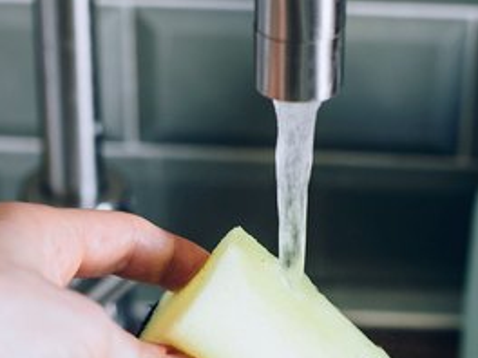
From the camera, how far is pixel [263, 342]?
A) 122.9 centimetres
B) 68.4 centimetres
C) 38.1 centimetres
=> B) 68.4 centimetres
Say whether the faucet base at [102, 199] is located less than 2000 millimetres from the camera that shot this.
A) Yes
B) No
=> A) Yes
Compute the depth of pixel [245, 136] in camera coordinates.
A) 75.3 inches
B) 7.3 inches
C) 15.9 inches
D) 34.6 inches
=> D) 34.6 inches
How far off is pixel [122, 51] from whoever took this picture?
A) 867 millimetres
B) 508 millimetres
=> A) 867 millimetres
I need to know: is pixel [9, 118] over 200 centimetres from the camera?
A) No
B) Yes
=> A) No
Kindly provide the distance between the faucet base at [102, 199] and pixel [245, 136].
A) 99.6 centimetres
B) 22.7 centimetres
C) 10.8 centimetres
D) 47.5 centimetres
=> C) 10.8 centimetres
